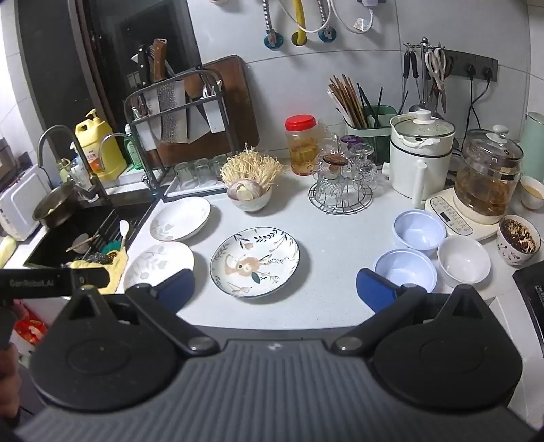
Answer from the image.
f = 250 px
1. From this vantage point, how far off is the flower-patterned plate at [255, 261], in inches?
20.1in
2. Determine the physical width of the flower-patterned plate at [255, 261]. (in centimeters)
17.9cm
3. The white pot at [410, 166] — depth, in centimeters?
52.9cm
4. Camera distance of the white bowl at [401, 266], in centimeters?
42.8cm
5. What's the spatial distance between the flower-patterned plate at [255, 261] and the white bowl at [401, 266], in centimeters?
29.2cm
